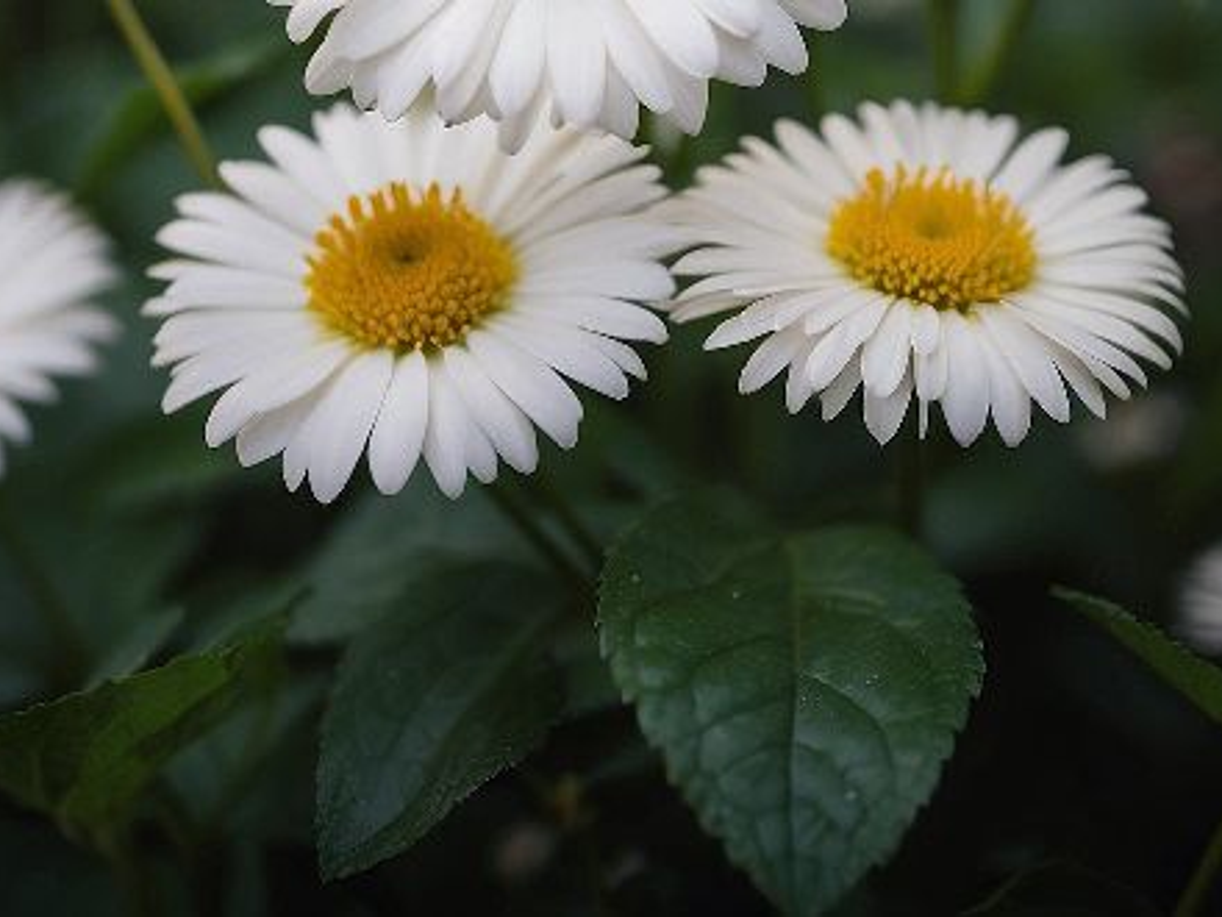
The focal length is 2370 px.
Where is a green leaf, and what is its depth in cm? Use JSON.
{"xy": [112, 732], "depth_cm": 17.8}
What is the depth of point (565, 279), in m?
0.18
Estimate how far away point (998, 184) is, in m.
0.19
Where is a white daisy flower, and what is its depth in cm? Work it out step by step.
Position in the image: (412, 298)
Endpoints: (162, 337), (673, 248)
Span in the image = sqrt((673 - 162)^2 + (337 - 248)^2) = 519 px
Physical span: about 3.9 cm
Depth = focal length * physical span / span in the image = 2370 * 3.9 / 519 = 17.8 cm
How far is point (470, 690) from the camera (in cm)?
18.6
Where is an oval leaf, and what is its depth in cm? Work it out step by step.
Position in the image: (434, 709)
Endpoints: (320, 865), (531, 576)
Span in the image = sqrt((531 - 320)^2 + (865 - 576)^2) = 358 px
Physical span: about 2.8 cm
Depth = focal length * physical span / span in the image = 2370 * 2.8 / 358 = 18.5 cm
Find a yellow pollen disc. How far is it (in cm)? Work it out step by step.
Position in the image: (934, 240)
Endpoints: (831, 220), (1034, 257)
Span in the image = sqrt((1034 - 831)^2 + (257 - 220)^2) = 206 px
Physical span: about 1.6 cm
Depth = focal length * physical span / span in the image = 2370 * 1.6 / 206 = 18.4 cm
